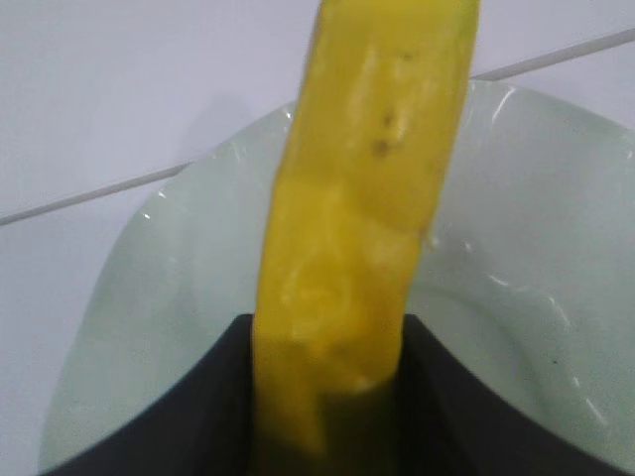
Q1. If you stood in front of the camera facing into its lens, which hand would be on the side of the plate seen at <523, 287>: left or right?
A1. left

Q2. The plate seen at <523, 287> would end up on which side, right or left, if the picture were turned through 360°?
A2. right

